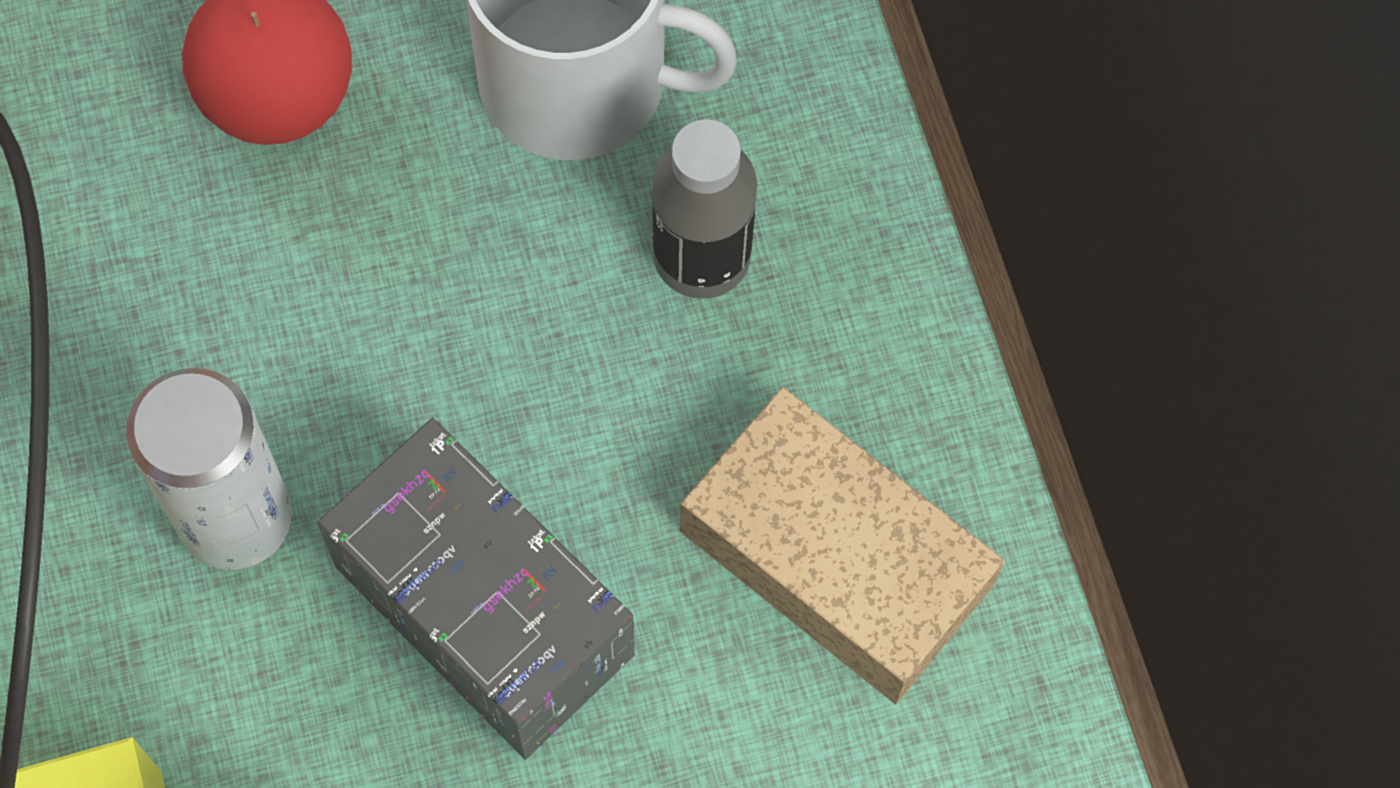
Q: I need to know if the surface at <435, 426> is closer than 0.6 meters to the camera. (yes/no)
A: no
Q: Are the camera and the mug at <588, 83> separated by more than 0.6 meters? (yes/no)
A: yes
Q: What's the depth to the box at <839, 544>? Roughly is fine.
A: approximately 1.2 meters
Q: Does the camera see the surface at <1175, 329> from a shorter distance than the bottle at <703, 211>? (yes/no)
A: no
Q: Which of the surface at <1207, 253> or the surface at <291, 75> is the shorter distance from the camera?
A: the surface at <291, 75>
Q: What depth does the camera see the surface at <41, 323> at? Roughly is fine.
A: approximately 1.1 meters
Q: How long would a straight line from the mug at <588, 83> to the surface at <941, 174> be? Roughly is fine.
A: approximately 0.9 meters
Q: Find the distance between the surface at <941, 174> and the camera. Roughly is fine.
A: approximately 2.1 meters
